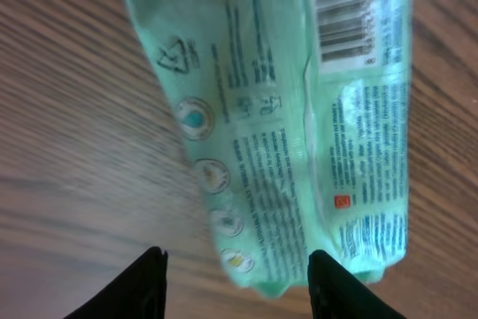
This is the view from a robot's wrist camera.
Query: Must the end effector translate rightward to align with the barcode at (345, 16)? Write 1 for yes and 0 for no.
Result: 1
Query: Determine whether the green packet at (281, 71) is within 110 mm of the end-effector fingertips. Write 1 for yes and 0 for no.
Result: 1
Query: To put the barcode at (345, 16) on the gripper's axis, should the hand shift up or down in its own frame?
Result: You'd move up.
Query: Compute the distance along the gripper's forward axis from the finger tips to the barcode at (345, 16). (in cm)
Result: About 1.0 cm along the axis.
